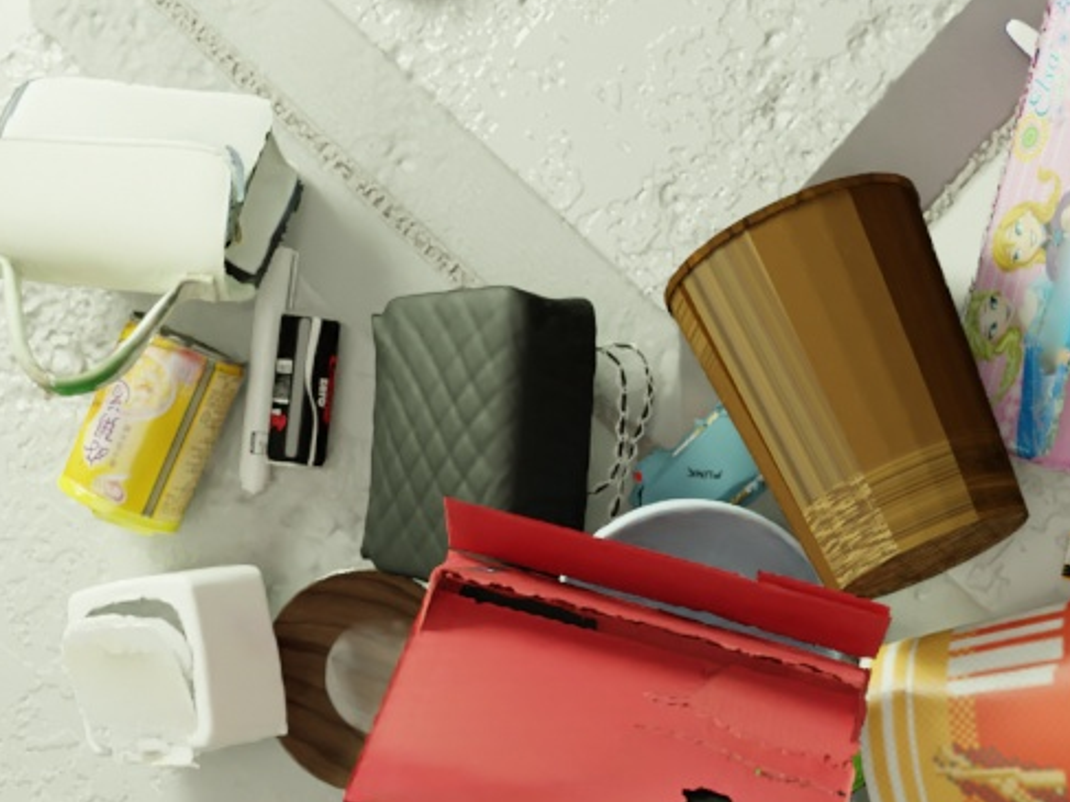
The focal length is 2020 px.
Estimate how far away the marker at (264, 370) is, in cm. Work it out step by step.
Edges: (279, 246), (248, 496)
Physical span across the line of sight: about 13.5 cm
Apparent span = sqrt((279 - 248)^2 + (496 - 246)^2) = 252 px
Depth = focal length * physical span / apparent span = 2020 * 13.5 / 252 = 108.2 cm
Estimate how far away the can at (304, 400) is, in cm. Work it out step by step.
Edges: (311, 315), (295, 465)
Physical span across the line of sight: about 8.0 cm
Apparent span = sqrt((311 - 295)^2 + (465 - 315)^2) = 151 px
Depth = focal length * physical span / apparent span = 2020 * 8.0 / 151 = 107.0 cm
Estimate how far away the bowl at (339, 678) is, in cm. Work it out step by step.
Edges: (379, 569), (300, 767)
Physical span across the line of sight: about 11.4 cm
Apparent span = sqrt((379 - 300)^2 + (767 - 569)^2) = 213 px
Depth = focal length * physical span / apparent span = 2020 * 11.4 / 213 = 108.1 cm
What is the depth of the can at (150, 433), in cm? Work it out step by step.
Edges: (187, 338), (110, 522)
Physical span across the line of sight: about 10.6 cm
Apparent span = sqrt((187 - 110)^2 + (522 - 338)^2) = 199 px
Depth = focal length * physical span / apparent span = 2020 * 10.6 / 199 = 107.6 cm
